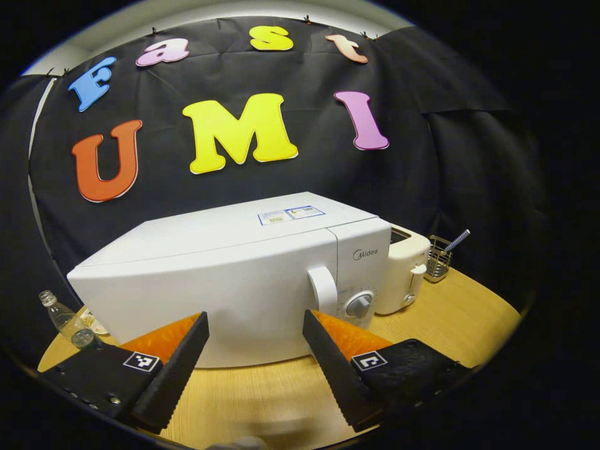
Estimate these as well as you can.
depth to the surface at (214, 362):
19.8 cm
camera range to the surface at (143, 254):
15.9 cm
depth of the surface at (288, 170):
61.9 cm
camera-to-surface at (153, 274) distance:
13.5 cm
